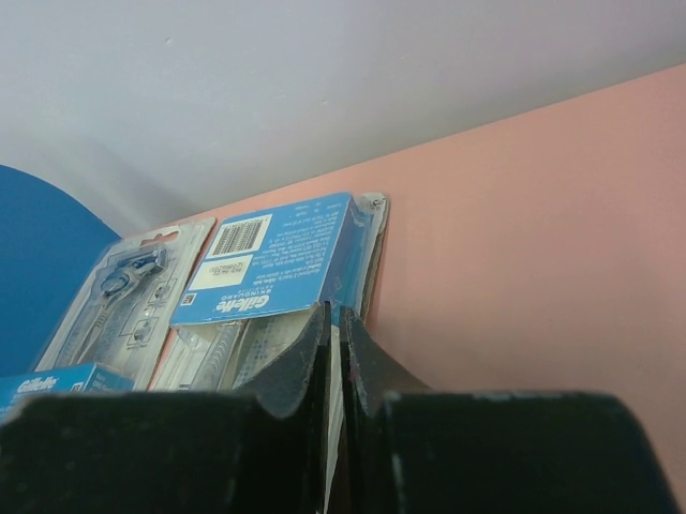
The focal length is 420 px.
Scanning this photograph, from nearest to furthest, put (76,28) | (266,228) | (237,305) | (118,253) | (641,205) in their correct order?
(641,205), (237,305), (266,228), (76,28), (118,253)

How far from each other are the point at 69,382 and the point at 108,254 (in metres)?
0.129

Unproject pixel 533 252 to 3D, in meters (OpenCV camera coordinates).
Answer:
(0.069, -0.002, 0.150)

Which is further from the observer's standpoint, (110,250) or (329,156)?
(110,250)

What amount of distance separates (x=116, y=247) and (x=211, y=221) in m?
0.089

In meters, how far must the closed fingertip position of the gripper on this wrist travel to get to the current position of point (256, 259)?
0.058

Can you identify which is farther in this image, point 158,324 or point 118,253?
point 118,253

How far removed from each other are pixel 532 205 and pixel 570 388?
7.5 centimetres

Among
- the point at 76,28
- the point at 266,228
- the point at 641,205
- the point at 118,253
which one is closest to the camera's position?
the point at 641,205

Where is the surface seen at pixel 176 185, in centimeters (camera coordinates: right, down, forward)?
(-12.2, -5.3, 30.9)

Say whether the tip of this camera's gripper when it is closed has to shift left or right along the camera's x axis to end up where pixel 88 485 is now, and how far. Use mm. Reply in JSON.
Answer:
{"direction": "left", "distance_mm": 16}

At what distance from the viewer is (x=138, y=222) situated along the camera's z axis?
0.347m

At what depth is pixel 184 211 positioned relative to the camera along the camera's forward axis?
1.076 feet

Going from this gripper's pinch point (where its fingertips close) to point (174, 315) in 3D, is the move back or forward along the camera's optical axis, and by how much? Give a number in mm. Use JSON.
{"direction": "forward", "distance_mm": 39}

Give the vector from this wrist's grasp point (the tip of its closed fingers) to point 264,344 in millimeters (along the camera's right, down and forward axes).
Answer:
(-29, 13, 17)

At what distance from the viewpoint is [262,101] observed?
0.811 ft

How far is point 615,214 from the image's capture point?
0.474 ft

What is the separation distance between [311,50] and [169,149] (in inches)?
4.94

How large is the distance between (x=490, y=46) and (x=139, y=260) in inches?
9.08

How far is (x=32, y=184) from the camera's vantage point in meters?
0.272

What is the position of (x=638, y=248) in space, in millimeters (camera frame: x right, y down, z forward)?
(95, -3, 133)

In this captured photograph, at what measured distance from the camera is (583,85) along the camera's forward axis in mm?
209

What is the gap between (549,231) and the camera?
15.2 centimetres

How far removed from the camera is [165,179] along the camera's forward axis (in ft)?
1.005

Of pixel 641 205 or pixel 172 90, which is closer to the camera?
pixel 641 205

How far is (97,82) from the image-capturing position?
0.839ft

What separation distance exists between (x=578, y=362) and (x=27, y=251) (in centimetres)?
30.0
